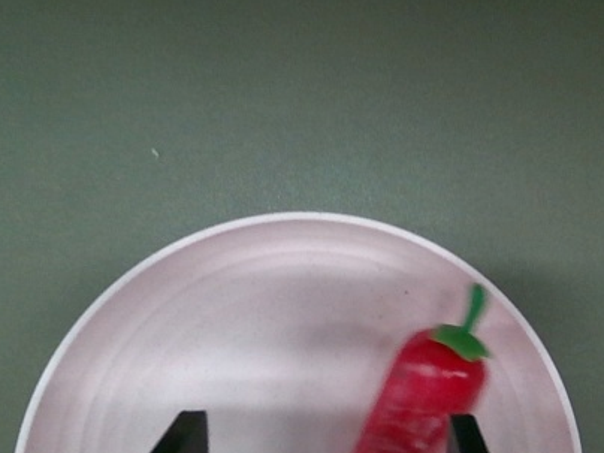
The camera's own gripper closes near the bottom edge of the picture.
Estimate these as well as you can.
How far forward of the tool tip is the red chili pepper @ (416, 429), along the tool axis? (in millimeters) Leave out the unit.
40

For the red chili pepper @ (416, 429), what's the left/right correction for the gripper? (in millimeters)
right 29

